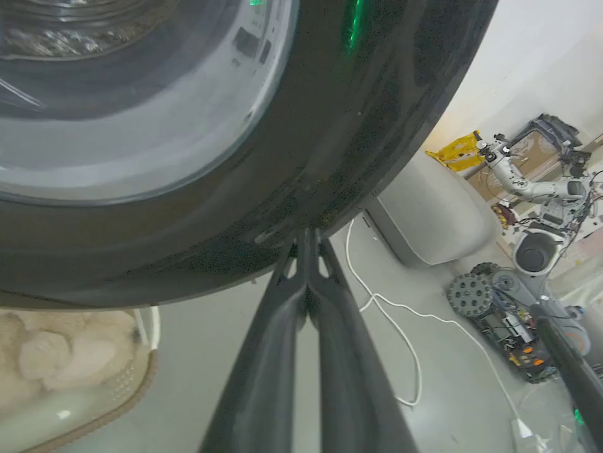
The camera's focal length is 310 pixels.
Quick one: depth of pixel (103, 385)? Tell me briefly.
The camera is 37.8cm from pixel (103, 385).

Camera distance of pixel (115, 327)? Tell me briefly.
It's roughly 38.9cm from the lens.

quick q: pixel (101, 342) under 50cm from the cam?
Yes.

How far apart are pixel (101, 342) and pixel (103, 385) in real space, point to point? Tell me briefly.
5.2cm

